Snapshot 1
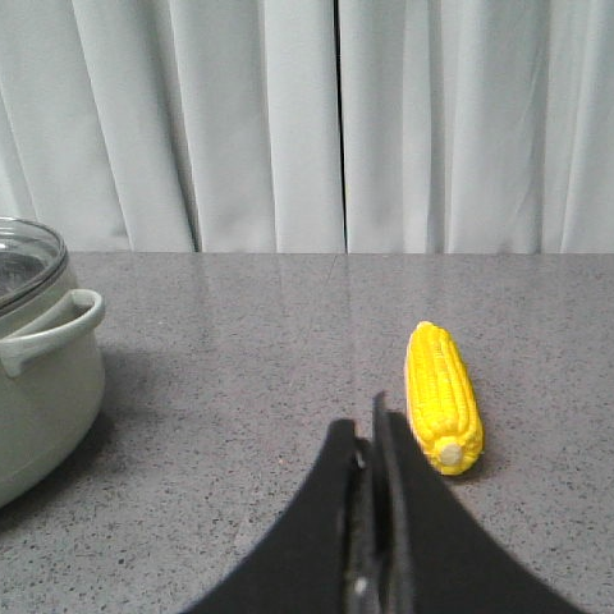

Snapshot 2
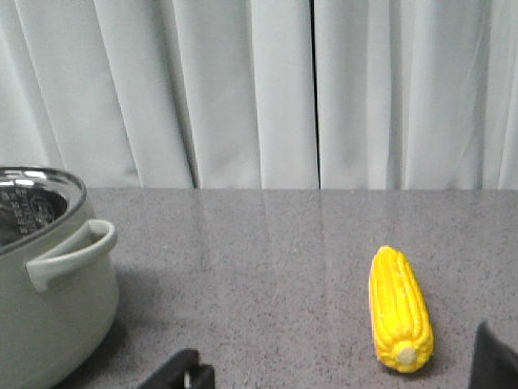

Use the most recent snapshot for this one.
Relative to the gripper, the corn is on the right.
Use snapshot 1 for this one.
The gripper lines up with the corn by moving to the right.
